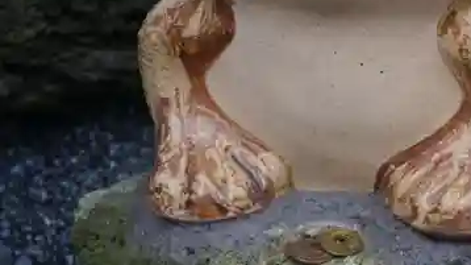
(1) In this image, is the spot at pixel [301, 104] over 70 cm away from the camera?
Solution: Yes.
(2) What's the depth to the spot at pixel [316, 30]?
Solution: 91.9 cm.
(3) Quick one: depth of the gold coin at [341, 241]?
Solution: 92.3 cm.
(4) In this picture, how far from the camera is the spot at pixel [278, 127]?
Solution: 95.0 cm.
